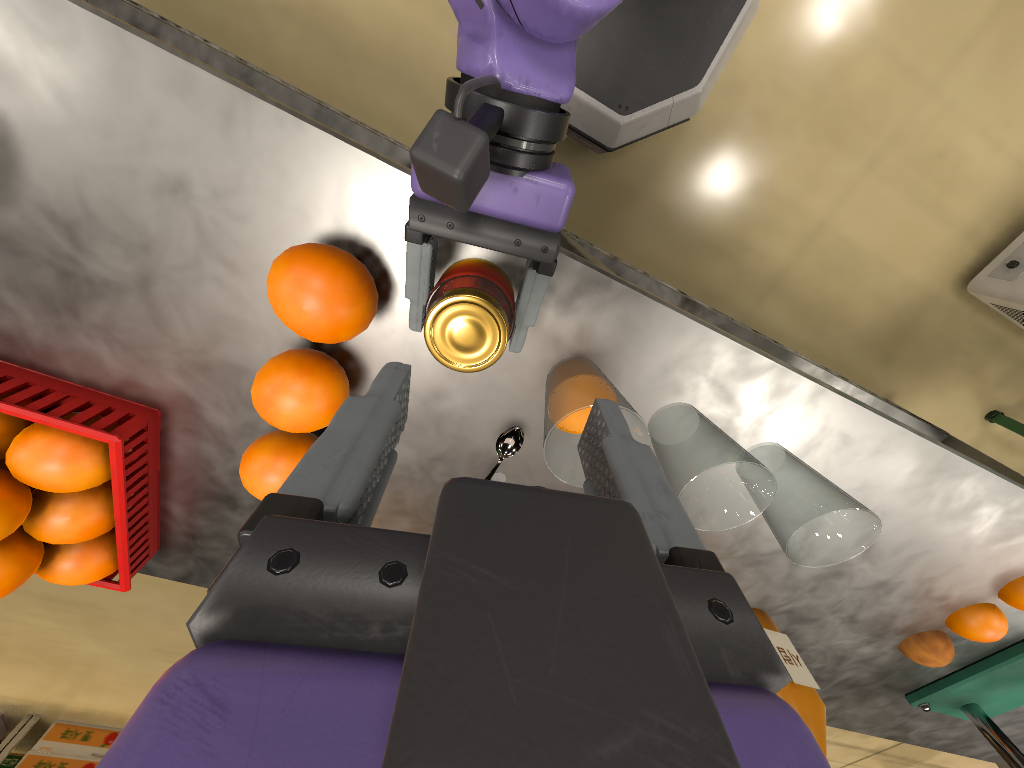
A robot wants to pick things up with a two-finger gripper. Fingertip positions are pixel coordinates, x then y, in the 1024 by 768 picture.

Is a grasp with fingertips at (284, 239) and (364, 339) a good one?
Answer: Yes

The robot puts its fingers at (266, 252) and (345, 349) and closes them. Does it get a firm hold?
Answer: Yes

